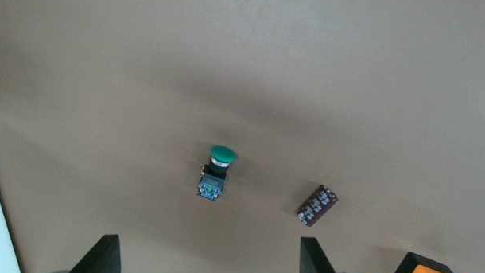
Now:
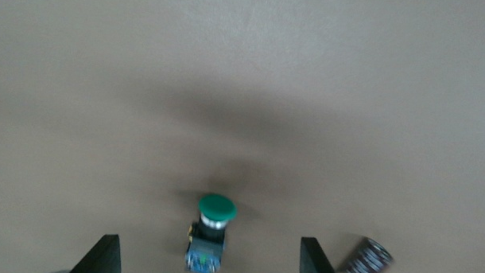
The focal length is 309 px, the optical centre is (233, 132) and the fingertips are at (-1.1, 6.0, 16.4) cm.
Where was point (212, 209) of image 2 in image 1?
[220, 154]
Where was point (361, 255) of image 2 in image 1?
[317, 196]
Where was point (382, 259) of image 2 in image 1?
[330, 198]
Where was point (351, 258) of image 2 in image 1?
[311, 198]
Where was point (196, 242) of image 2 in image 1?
[207, 176]
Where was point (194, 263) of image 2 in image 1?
[204, 190]
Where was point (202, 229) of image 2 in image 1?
[211, 168]
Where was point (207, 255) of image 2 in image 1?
[213, 186]
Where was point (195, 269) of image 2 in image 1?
[204, 194]
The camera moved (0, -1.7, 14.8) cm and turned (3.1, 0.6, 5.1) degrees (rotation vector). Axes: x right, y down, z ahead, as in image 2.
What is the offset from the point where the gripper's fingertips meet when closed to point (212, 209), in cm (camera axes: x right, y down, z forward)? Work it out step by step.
Same point in image 1: (220, 154)
Lens distortion: small
Without the rotation = (220, 154) rotated by (-3.1, -0.6, -5.1) degrees = (219, 172)
Disparity in y = 172 - 209 = -37 px
Pixels from centre = 172 - 132 = 40 px
Depth = (focal length * move down - pixels from centre * move ahead) / disparity = (309 * (-1.7) - 40 * 14.8) / (-37) = (-525.3 - 592) / (-37) = -1117.3 / (-37) = 30.2 cm
Right of the camera = (x - centre x) * depth / focal length = (212 - 233) * 30.2 / 309 = -2.1 cm
Down from the camera = (y - centre y) * depth / focal length = (209 - 132) * 30.2 / 309 = 7.5 cm
From the fingertips = (right, down, depth) - fingertips = (-2.1, 7.5, 30.2) - (-1.1, 6.0, 16.4) = (-1.0, 1.5, 13.8) cm
If I closed now, would that point be between the fingertips? no
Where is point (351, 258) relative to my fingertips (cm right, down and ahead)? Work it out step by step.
Same point in image 1: (311, 198)
Lens distortion: small
Without the rotation = (311, 198) rotated by (-3.1, -0.6, -5.1) degrees = (315, 208)
Disparity in y = 208 - 258 = -50 px
Pixels from centre = 208 - 132 = 76 px
Depth = (focal length * move down - pixels from centre * move ahead) / disparity = (309 * (-1.7) - 76 * 14.8) / (-50) = (-525.3 - 1124.8) / (-50) = -1650.1 / (-50) = 33.0 cm
Right of the camera ≈ 12.8 cm
Down from the camera ≈ 13.6 cm
From the fingertips = (right, down, depth) - fingertips = (12.8, 13.6, 33.0) - (-1.1, 6.0, 16.4) = (13.9, 7.6, 16.6) cm
If I closed now, would that point be between the fingertips? no
